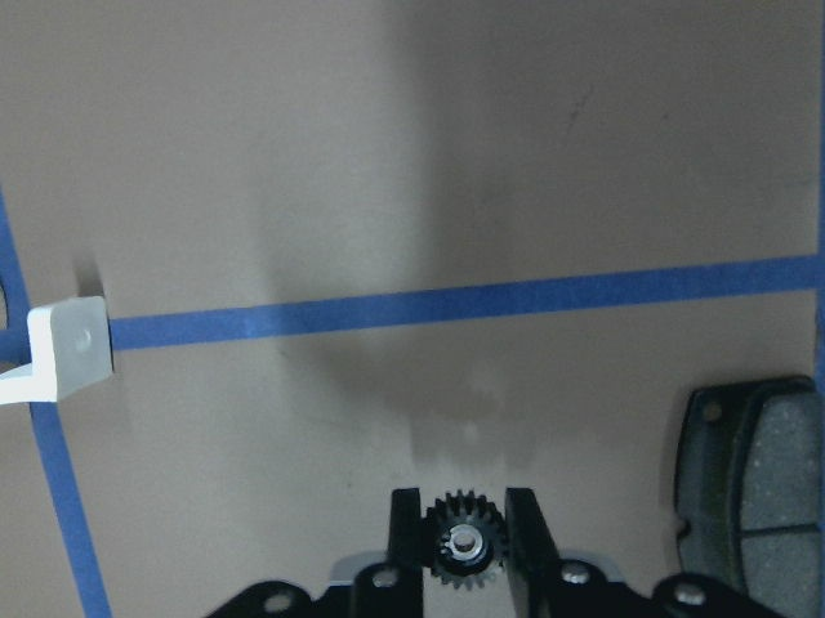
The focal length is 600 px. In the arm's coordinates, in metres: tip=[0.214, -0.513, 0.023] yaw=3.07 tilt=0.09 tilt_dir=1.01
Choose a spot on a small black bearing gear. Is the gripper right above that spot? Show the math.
Small black bearing gear: at (465, 524)
Where the gripper would land: (462, 525)
Gap right in the picture ~ 0.002 m
Gap up in the picture ~ 0.002 m
Picture right, in the arm's axes = (cos(yaw), sin(yaw)) = (cos(3.07), sin(3.07)) = (-0.997, 0.072)
Picture up, in the arm's axes = (-sin(yaw), cos(yaw)) = (-0.072, -0.997)
Move = gap right * picture right + gap up * picture up = 0.002 * (-0.997, 0.072) + 0.002 * (-0.072, -0.997) = (-0.002, -0.002) m
Target = tip + move = (0.214, -0.513) + (-0.002, -0.002) = (0.212, -0.515) m
Length of the move = sqrt((-0.002)**2 + (-0.002)**2) = 0.003 m
Lined up (within 0.02 m)? 0.003 < 0.02, so yes
